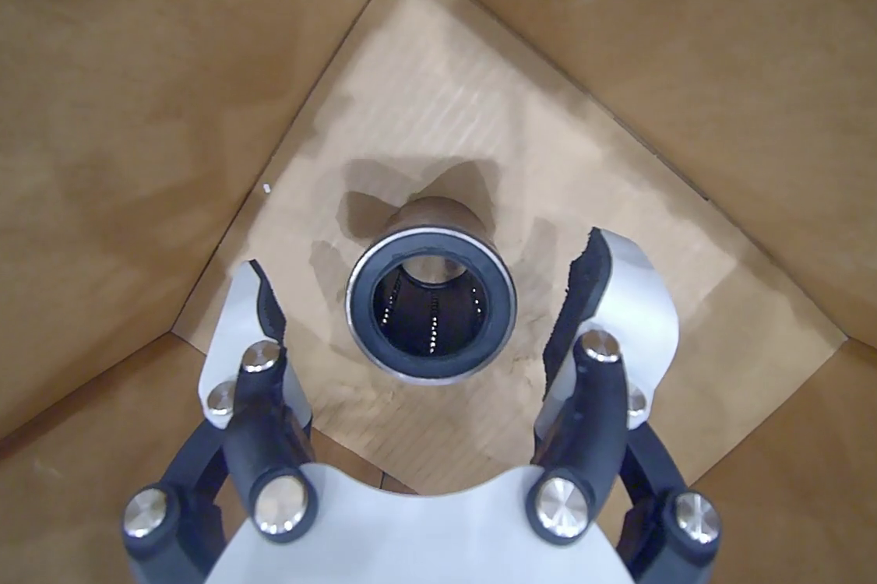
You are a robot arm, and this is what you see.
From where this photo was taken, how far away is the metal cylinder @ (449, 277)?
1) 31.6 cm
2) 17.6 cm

2

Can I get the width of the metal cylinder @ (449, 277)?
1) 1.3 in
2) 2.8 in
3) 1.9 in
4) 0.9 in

3

